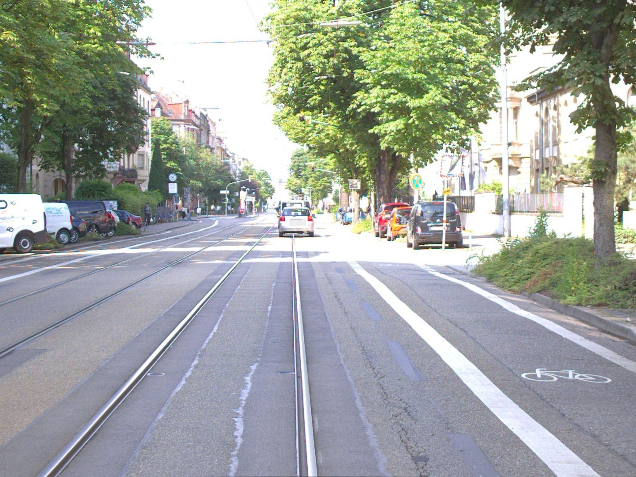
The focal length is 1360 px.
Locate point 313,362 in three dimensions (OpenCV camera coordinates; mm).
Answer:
(-53, 1282, 14191)

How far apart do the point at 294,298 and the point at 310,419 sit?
43.5 ft

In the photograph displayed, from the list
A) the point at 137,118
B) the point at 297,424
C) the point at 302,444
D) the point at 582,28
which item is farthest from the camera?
the point at 137,118

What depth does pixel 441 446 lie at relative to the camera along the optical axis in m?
8.98

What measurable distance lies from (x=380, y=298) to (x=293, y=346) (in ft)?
27.4

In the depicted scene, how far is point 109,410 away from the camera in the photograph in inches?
415

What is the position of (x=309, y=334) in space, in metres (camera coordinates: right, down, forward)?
(-0.11, 1.21, 17.28)

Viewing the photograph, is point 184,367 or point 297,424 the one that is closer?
point 297,424

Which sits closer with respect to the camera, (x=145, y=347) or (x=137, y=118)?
(x=145, y=347)

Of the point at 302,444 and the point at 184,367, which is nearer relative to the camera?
the point at 302,444

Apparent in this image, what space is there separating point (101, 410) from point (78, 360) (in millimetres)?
3602

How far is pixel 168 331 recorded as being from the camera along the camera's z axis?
56.6 ft

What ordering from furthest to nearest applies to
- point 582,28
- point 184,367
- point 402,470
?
1. point 582,28
2. point 184,367
3. point 402,470

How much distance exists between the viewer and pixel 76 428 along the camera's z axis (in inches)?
381

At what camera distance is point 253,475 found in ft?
25.8

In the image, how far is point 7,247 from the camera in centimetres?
4441

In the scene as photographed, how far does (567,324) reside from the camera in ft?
64.0

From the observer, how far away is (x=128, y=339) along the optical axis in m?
16.1

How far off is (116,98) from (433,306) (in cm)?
4055

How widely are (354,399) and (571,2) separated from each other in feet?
45.2

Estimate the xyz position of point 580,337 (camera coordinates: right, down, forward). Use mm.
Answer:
(3391, 1273, 17652)

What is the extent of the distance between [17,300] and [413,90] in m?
33.4

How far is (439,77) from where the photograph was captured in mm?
66520
